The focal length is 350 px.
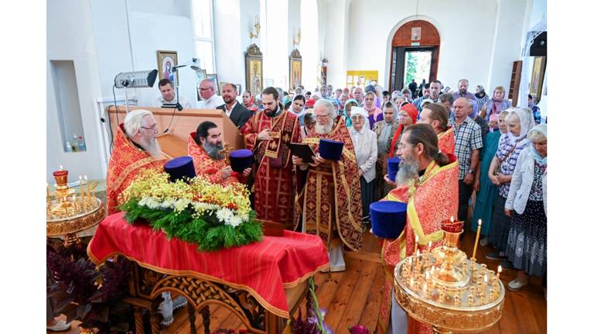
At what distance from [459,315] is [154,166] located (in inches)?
92.5

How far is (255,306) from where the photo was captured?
1.70m

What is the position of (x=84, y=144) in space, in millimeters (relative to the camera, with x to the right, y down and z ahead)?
(-3313, -350, 5438)

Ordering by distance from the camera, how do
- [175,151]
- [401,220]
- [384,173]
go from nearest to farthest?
[401,220] < [175,151] < [384,173]

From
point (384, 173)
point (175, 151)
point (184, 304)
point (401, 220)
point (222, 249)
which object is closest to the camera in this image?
point (222, 249)

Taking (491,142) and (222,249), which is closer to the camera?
(222,249)

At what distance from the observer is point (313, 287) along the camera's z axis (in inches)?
75.0

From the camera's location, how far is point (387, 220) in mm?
2055

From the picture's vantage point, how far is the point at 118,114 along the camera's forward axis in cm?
489

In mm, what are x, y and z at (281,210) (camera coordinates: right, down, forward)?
(-183, 499, 4016)

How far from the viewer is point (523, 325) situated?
2.88 metres

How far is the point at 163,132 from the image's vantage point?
13.0 feet

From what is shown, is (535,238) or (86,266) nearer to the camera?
(86,266)

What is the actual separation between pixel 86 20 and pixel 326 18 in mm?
13710

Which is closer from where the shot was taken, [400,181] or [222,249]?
[222,249]

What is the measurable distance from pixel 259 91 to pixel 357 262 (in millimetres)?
7823

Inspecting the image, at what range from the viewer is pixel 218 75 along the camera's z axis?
1020cm

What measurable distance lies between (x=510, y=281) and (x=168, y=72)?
587cm

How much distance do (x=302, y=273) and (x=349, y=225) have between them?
2.13 metres

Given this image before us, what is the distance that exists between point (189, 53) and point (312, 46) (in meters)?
10.7

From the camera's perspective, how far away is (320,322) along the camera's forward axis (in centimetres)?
186

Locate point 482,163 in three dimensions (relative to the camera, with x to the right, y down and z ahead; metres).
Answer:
(2.22, -0.04, 4.18)

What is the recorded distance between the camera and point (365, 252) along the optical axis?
4262 millimetres
